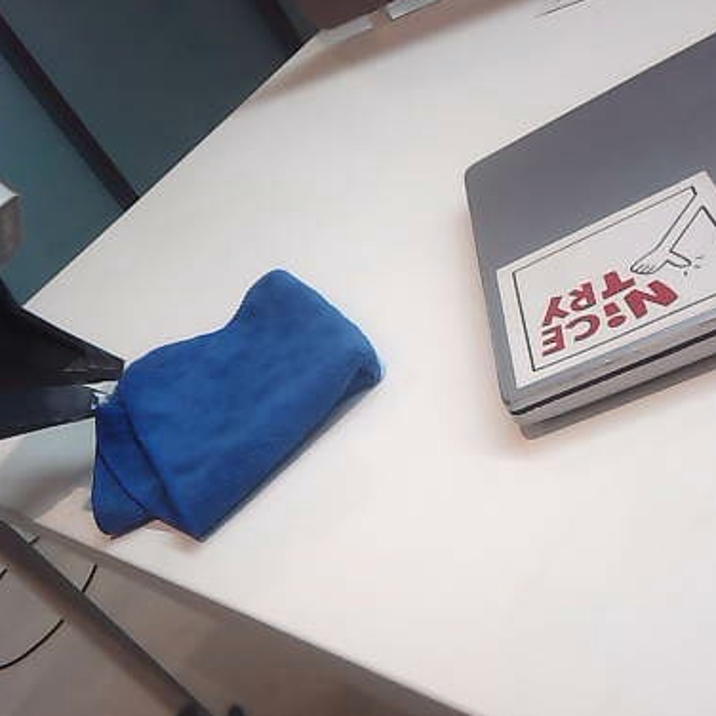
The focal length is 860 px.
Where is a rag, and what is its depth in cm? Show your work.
Location: (231, 400)
Edges: (95, 518), (332, 303)
Apparent span = sqrt((332 - 95)**2 + (518 - 303)**2) = 320 px
True span ~ 17.0 cm
Depth = focal length * true span / apparent span = 860 * 17.0 / 320 = 45.7 cm
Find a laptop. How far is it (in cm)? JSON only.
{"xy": [705, 238], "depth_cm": 31.6}
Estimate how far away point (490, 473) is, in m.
0.316
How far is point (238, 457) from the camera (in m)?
0.396
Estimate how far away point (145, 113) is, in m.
3.142
